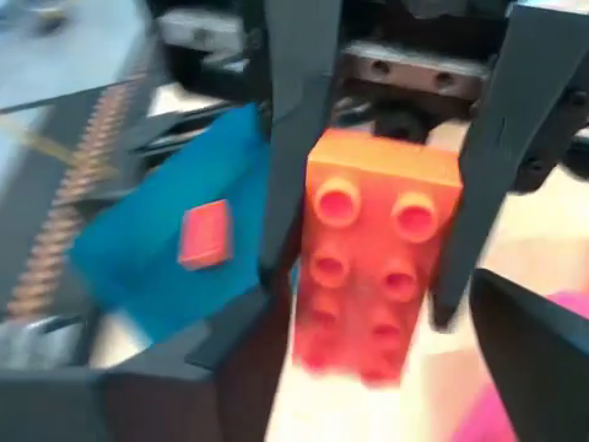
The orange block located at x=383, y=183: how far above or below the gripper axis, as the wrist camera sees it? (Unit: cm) Up by 3.6 cm.
